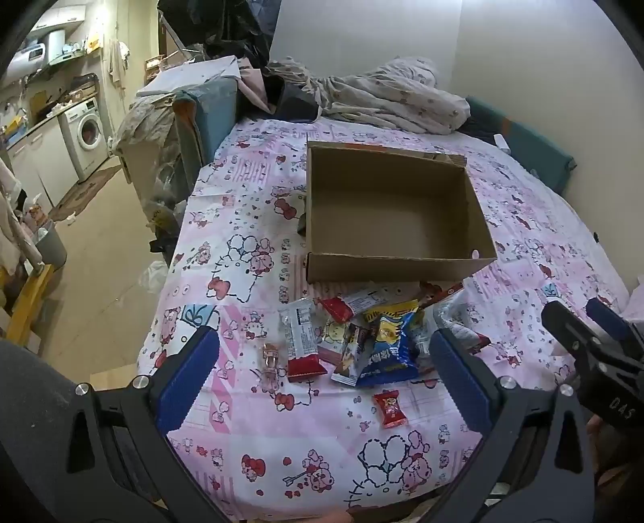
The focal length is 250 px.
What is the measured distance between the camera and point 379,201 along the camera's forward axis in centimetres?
43.9

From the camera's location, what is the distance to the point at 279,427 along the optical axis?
0.21 meters

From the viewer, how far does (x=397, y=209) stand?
0.43 metres

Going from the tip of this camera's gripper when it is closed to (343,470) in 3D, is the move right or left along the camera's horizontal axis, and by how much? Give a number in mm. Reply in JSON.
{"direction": "right", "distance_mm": 21}

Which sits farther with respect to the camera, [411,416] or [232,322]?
[232,322]

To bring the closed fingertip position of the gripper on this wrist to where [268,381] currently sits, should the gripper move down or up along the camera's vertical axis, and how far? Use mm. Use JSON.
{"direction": "down", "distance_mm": 104}

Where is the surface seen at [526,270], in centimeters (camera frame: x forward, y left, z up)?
(39.0, -42.2, -2.7)

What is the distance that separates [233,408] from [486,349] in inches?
13.44

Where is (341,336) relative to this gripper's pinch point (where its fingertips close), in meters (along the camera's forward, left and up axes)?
(0.161, -0.021, -0.062)

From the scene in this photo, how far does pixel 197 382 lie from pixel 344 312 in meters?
0.23

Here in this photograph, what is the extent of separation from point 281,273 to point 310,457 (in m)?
0.25

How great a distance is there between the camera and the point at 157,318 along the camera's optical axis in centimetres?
31.8

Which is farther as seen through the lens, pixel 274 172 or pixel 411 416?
pixel 274 172

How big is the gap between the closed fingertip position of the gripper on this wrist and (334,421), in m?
0.17

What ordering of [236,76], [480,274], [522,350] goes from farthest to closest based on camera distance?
[236,76], [480,274], [522,350]

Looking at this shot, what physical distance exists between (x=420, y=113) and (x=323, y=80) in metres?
0.58

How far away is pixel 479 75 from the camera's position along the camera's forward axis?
1.16m

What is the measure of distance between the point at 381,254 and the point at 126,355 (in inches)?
37.97

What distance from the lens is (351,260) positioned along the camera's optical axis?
11.56 inches

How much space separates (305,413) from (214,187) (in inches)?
18.92

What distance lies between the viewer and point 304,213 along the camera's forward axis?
0.44m

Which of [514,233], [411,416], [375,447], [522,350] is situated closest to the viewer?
[375,447]

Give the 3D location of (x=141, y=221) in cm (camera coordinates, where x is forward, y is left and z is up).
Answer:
(112.6, 103.6, 21.0)

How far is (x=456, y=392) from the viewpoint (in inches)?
3.03

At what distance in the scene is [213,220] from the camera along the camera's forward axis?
0.44 metres

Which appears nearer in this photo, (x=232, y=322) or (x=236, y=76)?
(x=232, y=322)

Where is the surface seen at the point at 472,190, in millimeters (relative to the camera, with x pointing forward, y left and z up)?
(353, -251, 114)
